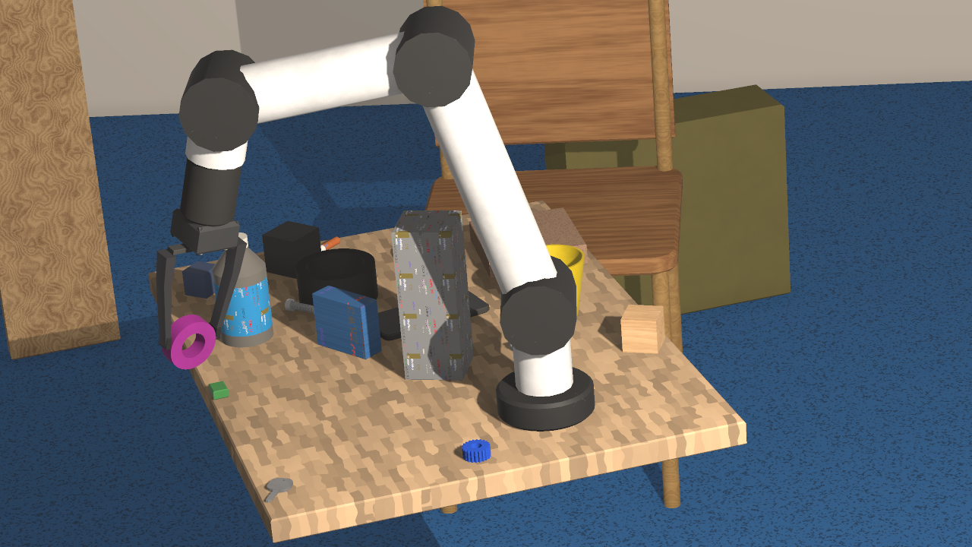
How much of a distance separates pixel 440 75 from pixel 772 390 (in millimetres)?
2103

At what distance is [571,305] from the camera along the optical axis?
3.09 meters

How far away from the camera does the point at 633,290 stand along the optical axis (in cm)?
524.2

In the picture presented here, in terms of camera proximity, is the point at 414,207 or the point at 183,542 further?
the point at 414,207

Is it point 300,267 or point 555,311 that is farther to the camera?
point 300,267

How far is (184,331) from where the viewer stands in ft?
10.34

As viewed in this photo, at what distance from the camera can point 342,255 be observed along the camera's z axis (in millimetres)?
3567

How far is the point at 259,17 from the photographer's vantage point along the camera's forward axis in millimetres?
6476

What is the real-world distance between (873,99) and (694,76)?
429 millimetres

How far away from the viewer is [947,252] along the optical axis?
5.47 m

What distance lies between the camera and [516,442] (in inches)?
123.26

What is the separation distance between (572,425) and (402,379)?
258 mm

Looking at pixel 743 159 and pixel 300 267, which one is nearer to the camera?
pixel 300 267

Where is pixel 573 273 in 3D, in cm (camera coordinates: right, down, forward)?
(10.9, 0.0, 339.5)

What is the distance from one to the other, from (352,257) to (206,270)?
19.4cm

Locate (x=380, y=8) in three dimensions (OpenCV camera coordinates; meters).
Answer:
(-0.251, -0.627, 6.441)

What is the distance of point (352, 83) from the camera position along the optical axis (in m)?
3.00
